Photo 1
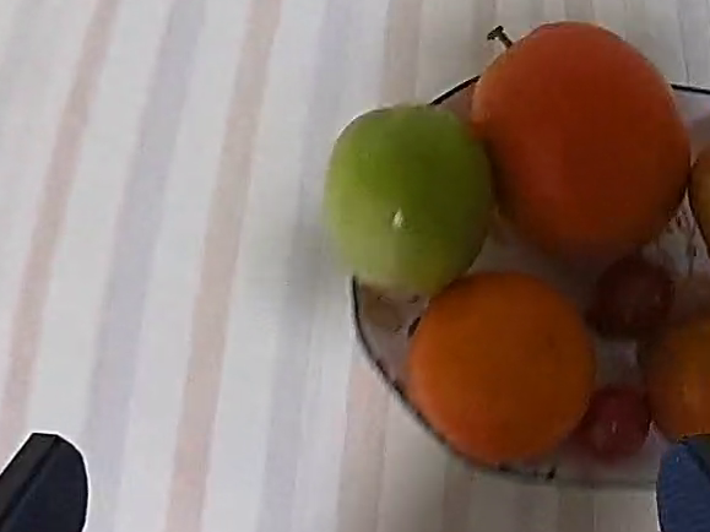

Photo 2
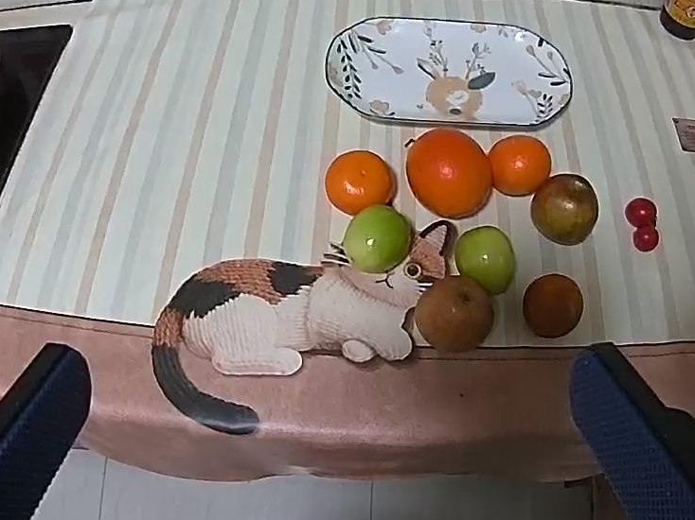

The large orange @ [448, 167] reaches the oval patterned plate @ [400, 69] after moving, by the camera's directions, 0.025 m to the left, 0.115 m up and 0.137 m forward.
